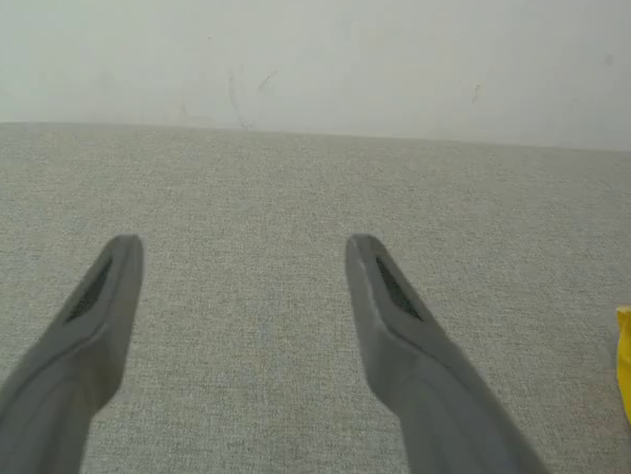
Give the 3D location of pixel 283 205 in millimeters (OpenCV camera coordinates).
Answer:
(-21, -21, 342)

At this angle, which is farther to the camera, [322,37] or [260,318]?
[322,37]

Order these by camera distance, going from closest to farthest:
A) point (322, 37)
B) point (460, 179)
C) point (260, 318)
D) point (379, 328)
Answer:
point (379, 328) → point (260, 318) → point (460, 179) → point (322, 37)

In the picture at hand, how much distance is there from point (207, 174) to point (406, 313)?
1.014 feet

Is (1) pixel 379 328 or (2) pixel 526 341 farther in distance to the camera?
(2) pixel 526 341

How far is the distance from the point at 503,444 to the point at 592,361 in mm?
220

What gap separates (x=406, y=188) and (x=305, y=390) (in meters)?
0.177

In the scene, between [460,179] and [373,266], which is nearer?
[373,266]

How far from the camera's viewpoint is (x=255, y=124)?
593 millimetres

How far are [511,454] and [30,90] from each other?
635mm

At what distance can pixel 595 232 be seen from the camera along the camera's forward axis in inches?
13.05

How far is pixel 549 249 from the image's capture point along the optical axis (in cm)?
31.6

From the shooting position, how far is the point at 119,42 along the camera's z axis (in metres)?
0.526

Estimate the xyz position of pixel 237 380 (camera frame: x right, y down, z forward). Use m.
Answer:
(-0.035, 0.062, 0.236)

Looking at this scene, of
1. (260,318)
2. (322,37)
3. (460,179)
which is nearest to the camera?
(260,318)

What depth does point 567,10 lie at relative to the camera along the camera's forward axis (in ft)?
1.703

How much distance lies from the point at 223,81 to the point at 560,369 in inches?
17.21

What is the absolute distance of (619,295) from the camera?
0.949ft

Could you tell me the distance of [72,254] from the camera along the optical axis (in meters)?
0.293

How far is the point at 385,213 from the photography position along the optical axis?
1.117 feet

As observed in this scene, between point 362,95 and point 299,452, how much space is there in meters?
0.434

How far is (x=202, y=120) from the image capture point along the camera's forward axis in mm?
589

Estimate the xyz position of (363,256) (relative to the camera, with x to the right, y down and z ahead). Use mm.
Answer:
(8, 3, 97)
